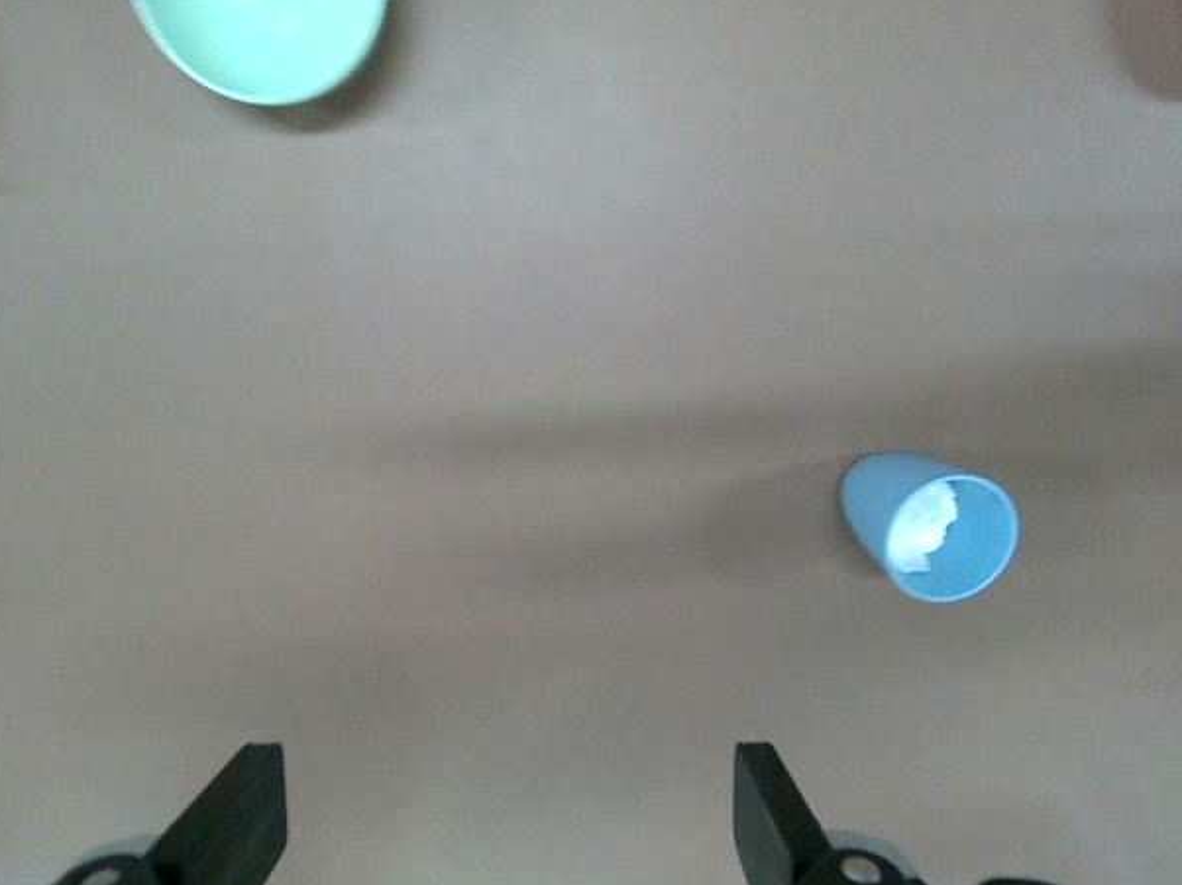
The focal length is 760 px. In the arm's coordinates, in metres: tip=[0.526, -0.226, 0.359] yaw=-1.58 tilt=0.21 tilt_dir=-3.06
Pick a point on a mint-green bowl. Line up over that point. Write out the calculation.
Mint-green bowl: pixel (271, 50)
Going straight down, the gripper lands at: (531, 406)
Gap right in the image ~ -0.144 m
Gap up in the image ~ 0.216 m
Image right, in the arm's axes = (cos(yaw), sin(yaw)) = (cos(-1.58), sin(-1.58)) = (-0.009, -1.000)
Image up, in the arm's axes = (-sin(yaw), cos(yaw)) = (1.000, -0.009)
Move = gap right * image right + gap up * image up = -0.144 * (-0.009, -1.000) + 0.216 * (1.000, -0.009) = (0.217, 0.142) m
Target = tip + move = (0.526, -0.226) + (0.217, 0.142) = (0.743, -0.084) m
Length of the move = sqrt(0.217**2 + 0.142**2) = 0.259 m
Already lined up (within 0.02 m)? 0.259 >= 0.02, so no
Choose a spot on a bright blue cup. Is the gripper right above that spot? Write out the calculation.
Bright blue cup: pixel (978, 546)
Going straight down, the gripper lands at: (531, 406)
Gap right in the image ~ 0.277 m
Gap up in the image ~ -0.081 m
Image right, in the arm's axes = (cos(yaw), sin(yaw)) = (cos(-1.58), sin(-1.58)) = (-0.009, -1.000)
Image up, in the arm's axes = (-sin(yaw), cos(yaw)) = (1.000, -0.009)
Move = gap right * image right + gap up * image up = 0.277 * (-0.009, -1.000) + (-0.081) * (1.000, -0.009) = (-0.083, -0.276) m
Target = tip + move = (0.526, -0.226) + (-0.083, -0.276) = (0.443, -0.502) m
Length of the move = sqrt((-0.083)**2 + (-0.276)**2) = 0.288 m
Lined up (within 0.02 m)? 0.288 >= 0.02, so no
